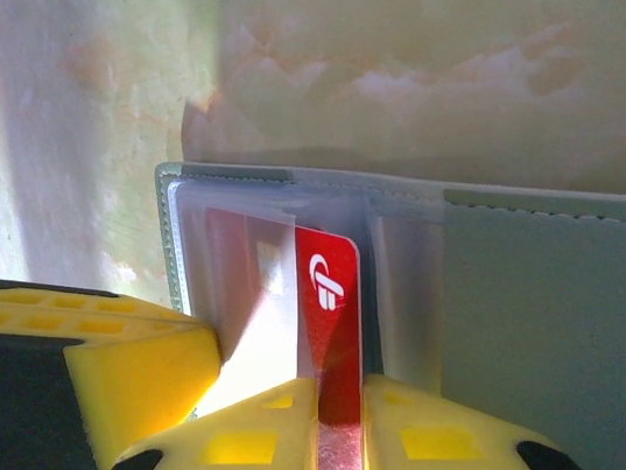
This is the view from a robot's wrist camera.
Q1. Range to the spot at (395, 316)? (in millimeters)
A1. approx. 96mm

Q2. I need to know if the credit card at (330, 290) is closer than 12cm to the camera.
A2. yes

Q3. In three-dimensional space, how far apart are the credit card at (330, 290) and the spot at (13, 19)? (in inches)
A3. approx. 9.4in

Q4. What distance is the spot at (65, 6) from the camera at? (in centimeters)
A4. approx. 18.3cm

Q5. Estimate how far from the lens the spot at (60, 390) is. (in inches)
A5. approx. 3.7in

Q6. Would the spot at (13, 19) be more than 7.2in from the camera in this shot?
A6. yes

